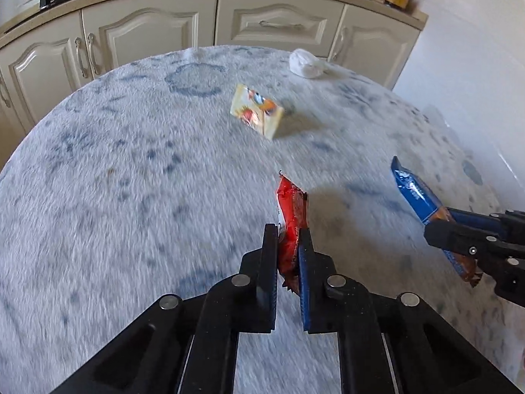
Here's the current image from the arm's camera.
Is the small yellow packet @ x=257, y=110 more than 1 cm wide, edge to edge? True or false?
true

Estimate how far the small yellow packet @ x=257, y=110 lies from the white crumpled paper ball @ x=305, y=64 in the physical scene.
Approximately 9.5 cm.

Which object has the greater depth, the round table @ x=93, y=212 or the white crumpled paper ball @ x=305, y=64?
The white crumpled paper ball is further.

